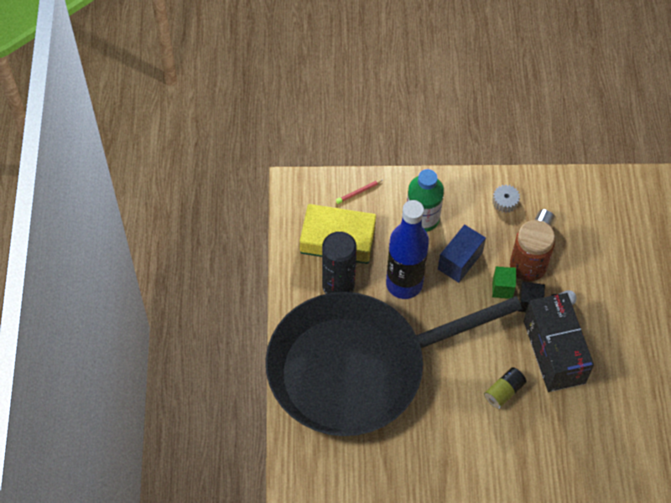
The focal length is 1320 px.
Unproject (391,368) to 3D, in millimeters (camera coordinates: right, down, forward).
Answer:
(86, 181, 2048)

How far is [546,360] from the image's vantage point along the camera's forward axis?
2005 mm

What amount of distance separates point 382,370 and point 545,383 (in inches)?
9.95

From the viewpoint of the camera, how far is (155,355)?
2.76m

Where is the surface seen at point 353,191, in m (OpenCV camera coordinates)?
(0.030, -0.100, 2.200)

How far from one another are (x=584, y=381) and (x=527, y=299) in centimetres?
15.4

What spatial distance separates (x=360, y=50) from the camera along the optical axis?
3155 mm

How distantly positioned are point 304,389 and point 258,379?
71.9cm

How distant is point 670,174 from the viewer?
2.23m

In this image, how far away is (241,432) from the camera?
2.68m

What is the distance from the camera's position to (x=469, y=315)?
2.03 metres

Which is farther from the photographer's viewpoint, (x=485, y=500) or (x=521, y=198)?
(x=521, y=198)

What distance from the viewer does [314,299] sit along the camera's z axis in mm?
2061

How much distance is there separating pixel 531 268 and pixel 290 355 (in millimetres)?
404

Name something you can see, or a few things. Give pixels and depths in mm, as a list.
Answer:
- bottle [428,196]: 2089 mm
- box [558,342]: 1996 mm

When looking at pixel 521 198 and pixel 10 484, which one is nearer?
pixel 10 484

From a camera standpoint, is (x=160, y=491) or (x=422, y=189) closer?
(x=422, y=189)

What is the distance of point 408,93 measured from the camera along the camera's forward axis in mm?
3095
